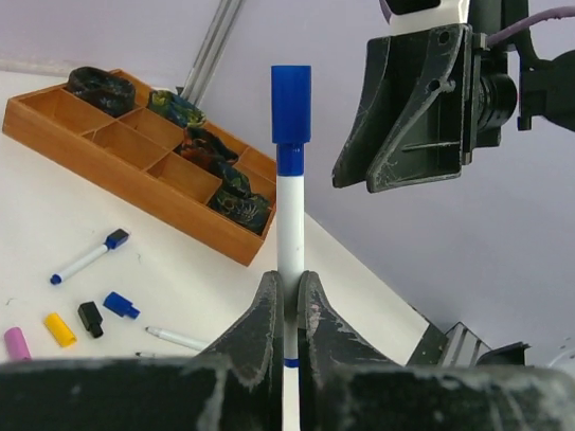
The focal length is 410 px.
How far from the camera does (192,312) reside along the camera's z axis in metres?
0.444

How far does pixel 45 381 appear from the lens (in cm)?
3.3

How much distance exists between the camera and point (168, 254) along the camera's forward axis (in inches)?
19.54

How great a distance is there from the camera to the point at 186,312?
44.0 centimetres

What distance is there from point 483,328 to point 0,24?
2.912 ft

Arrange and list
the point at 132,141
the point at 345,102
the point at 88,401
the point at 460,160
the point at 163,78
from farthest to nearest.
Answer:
the point at 163,78, the point at 345,102, the point at 132,141, the point at 460,160, the point at 88,401

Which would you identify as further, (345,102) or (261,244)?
(345,102)

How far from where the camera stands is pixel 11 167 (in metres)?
0.475

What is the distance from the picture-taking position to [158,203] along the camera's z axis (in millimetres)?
528

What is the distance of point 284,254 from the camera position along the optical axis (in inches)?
5.36

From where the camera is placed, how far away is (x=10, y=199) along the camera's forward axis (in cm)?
43.8

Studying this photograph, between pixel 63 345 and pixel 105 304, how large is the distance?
0.057 metres

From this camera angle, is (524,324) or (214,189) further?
(524,324)

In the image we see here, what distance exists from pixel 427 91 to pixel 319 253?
440mm

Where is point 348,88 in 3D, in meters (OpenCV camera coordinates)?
(0.113, -0.232, 0.759)

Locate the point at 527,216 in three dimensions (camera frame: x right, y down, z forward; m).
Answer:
(0.386, 0.002, 0.648)

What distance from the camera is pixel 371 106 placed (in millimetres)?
292

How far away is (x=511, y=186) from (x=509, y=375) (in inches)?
27.97

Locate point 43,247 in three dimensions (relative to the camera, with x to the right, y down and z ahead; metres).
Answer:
(-0.242, 0.032, 0.413)

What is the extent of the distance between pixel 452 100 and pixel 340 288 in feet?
1.321

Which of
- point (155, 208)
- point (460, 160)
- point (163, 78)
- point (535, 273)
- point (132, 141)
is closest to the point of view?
point (460, 160)

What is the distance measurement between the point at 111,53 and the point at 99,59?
0.025m

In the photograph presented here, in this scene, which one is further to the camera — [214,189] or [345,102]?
[345,102]
